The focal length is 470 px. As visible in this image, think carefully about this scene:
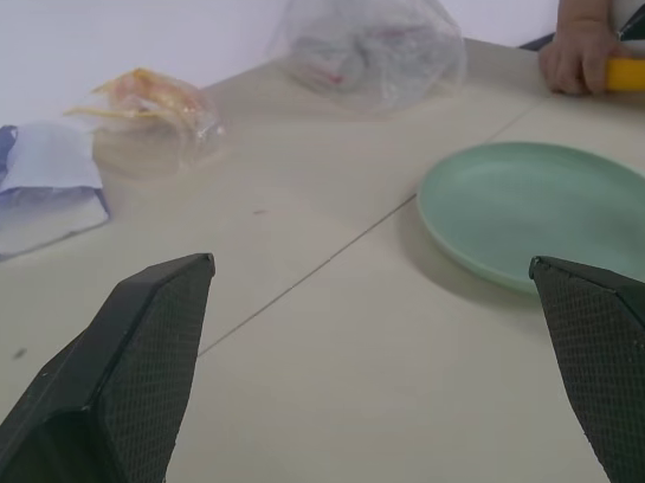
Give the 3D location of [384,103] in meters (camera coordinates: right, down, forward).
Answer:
(0.076, -0.171, 0.575)

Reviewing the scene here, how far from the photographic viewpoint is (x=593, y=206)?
0.38 metres

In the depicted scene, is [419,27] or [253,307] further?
[419,27]

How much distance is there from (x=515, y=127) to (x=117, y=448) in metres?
0.53

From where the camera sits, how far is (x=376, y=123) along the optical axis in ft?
1.80

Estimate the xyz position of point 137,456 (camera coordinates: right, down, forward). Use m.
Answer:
(-0.026, 0.030, 0.067)

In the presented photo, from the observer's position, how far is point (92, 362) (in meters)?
0.06

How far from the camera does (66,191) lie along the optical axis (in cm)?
40.5

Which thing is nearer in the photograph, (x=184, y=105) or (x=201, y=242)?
(x=201, y=242)

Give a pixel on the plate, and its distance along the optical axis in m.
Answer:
(550, 201), 0.388 m

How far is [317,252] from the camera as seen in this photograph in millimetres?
368

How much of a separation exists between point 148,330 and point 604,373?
0.07 m

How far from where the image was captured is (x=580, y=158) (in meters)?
0.42

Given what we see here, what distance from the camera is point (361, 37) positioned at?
1.900 feet

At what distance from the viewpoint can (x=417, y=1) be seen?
504mm

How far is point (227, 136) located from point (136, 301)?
0.49 meters

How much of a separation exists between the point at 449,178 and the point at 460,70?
225 mm
